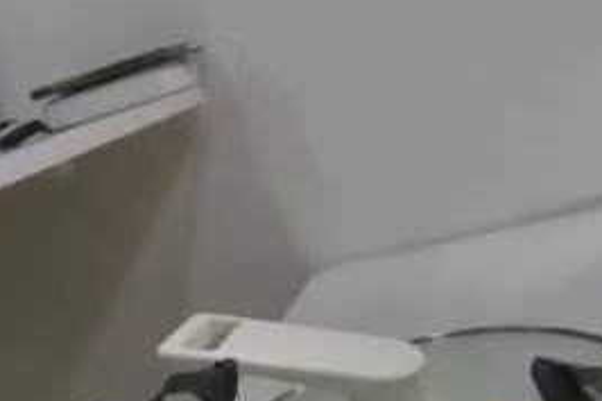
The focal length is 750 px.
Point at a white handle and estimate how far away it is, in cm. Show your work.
Pixel: (365, 365)
Opposite edges: (158, 354), (425, 393)
Size in the image = sqrt((425 - 158)^2 + (393 - 354)^2) = 270 px
Actual size: about 13.7 cm
Depth = focal length * actual size / size in the image = 750 * 13.7 / 270 = 38.1 cm
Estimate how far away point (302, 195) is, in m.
0.741
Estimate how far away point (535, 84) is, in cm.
66.6
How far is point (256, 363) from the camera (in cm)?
36.6
